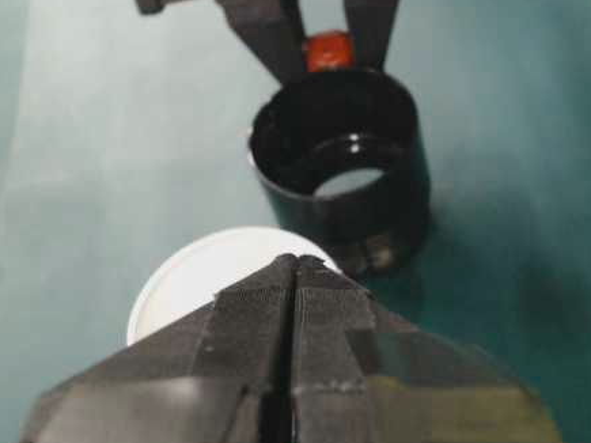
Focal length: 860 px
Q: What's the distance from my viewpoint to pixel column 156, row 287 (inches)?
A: 13
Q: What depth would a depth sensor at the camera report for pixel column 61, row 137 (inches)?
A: 19
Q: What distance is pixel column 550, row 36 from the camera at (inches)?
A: 18
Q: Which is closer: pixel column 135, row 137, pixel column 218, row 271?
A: pixel column 218, row 271
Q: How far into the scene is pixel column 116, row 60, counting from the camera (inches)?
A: 21
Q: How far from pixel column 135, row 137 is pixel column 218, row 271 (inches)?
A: 7
